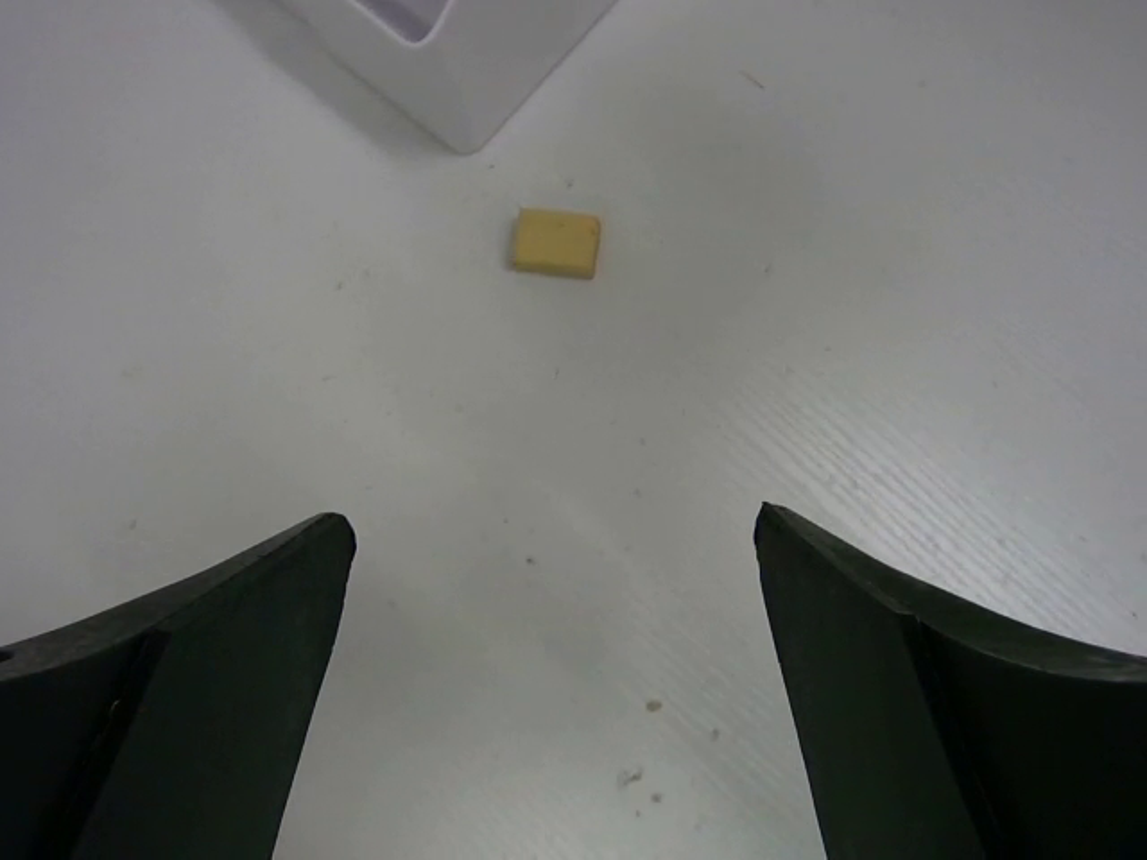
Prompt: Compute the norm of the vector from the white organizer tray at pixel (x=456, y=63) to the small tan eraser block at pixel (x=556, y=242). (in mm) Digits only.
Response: 72

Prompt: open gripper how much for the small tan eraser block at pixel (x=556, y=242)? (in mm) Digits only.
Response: 33

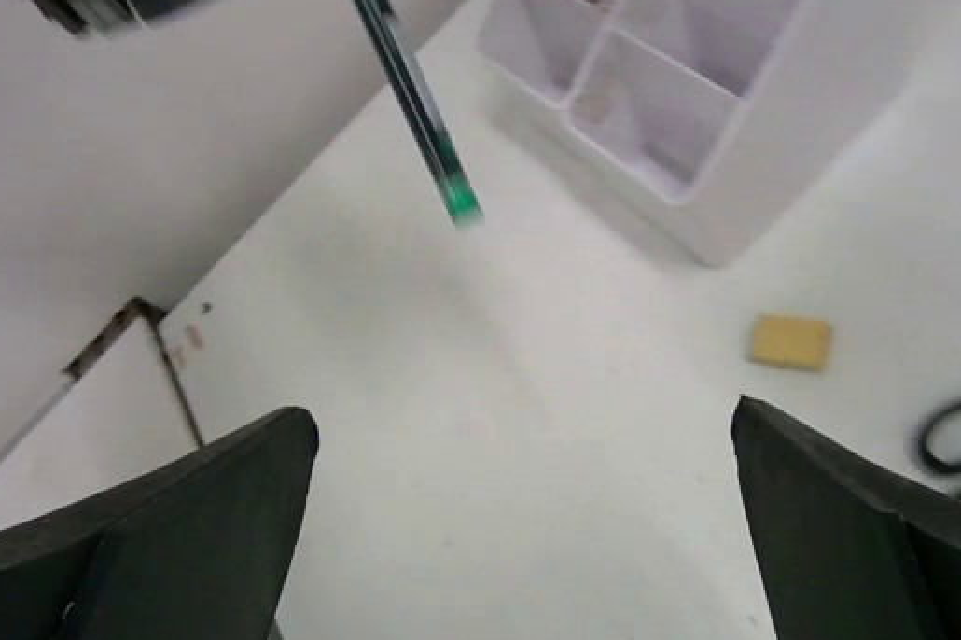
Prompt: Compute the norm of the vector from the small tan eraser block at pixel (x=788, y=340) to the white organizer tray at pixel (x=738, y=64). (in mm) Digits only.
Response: 153

